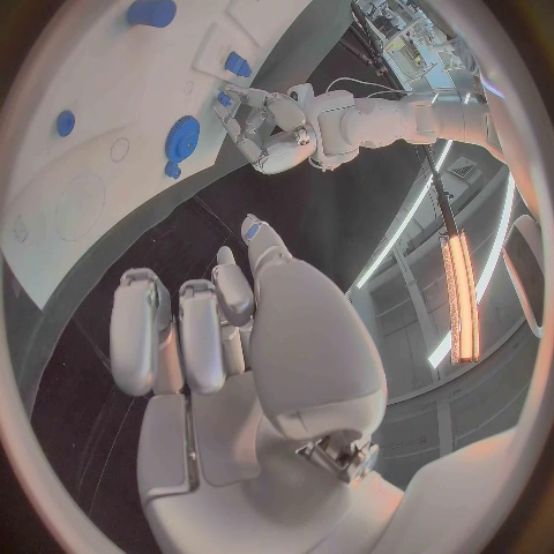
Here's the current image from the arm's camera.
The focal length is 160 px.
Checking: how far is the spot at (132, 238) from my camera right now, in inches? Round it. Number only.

8

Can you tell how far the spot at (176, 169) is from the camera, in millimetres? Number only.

198

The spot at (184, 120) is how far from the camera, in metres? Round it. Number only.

0.15

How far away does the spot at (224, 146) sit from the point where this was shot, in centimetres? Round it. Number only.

33

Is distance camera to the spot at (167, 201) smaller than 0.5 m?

yes

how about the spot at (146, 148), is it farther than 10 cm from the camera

yes

